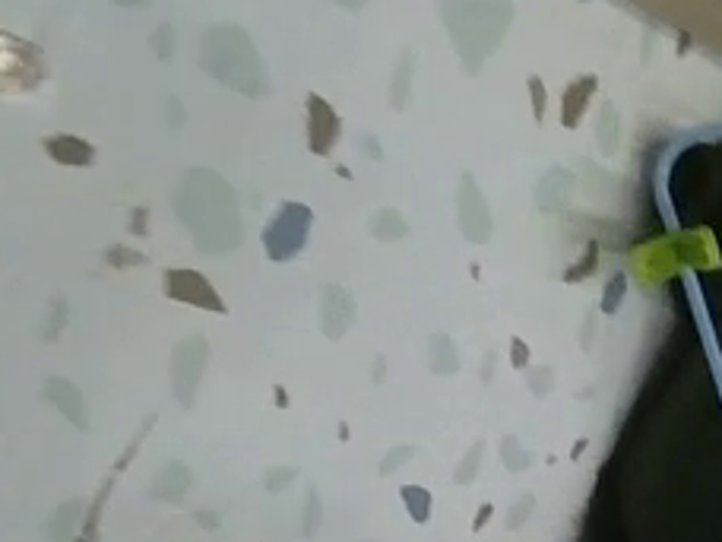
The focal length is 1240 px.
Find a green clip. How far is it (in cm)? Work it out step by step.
Location: (679, 251)
Edge pixels: (630, 268), (716, 245)
Size in the image = sqrt((716 - 630)^2 + (268 - 245)^2) = 89 px
Real size: about 3.0 cm
Distance = focal length * real size / size in the image = 1240 * 3.0 / 89 = 41.8 cm
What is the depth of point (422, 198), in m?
0.327
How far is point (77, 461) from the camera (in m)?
0.261
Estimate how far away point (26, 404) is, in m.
0.248
